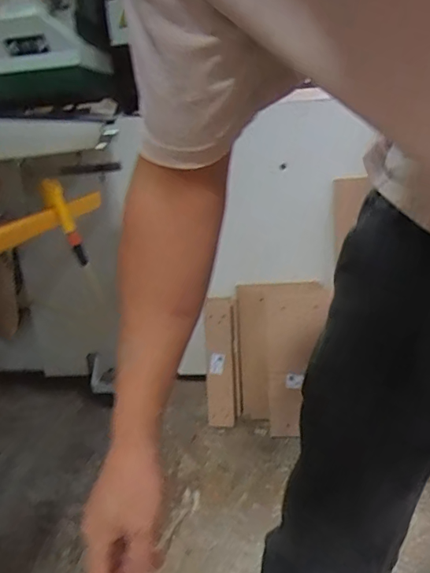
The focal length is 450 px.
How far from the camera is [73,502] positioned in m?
1.222

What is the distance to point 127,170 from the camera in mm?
1383

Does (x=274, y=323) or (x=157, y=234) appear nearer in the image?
(x=157, y=234)

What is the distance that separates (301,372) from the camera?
1357 mm

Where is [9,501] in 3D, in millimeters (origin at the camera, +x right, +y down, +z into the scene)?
(-569, 597, 1248)

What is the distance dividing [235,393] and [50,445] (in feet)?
2.085

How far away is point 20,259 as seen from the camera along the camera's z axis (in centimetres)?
135.5

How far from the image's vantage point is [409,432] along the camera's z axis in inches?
19.14

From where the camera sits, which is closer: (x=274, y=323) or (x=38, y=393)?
(x=274, y=323)

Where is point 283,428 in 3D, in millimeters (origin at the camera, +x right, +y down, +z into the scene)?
(207, 427, 1351)

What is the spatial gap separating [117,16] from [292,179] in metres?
0.769

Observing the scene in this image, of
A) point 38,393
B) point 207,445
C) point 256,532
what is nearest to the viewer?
point 256,532

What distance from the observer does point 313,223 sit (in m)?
1.374

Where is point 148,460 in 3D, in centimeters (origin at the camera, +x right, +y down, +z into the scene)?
(-6.0, 15.6, 40.5)

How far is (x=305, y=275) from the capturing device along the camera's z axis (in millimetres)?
1384

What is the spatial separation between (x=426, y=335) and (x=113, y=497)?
0.335 m

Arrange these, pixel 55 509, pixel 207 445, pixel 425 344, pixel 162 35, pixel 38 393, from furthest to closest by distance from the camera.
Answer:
pixel 38 393, pixel 207 445, pixel 55 509, pixel 425 344, pixel 162 35

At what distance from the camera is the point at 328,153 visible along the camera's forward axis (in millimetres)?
1330

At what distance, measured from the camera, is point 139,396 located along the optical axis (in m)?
0.405

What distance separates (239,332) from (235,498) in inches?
18.32

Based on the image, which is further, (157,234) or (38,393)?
(38,393)

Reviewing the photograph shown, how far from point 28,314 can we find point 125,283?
1.305m

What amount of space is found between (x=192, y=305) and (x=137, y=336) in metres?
0.058
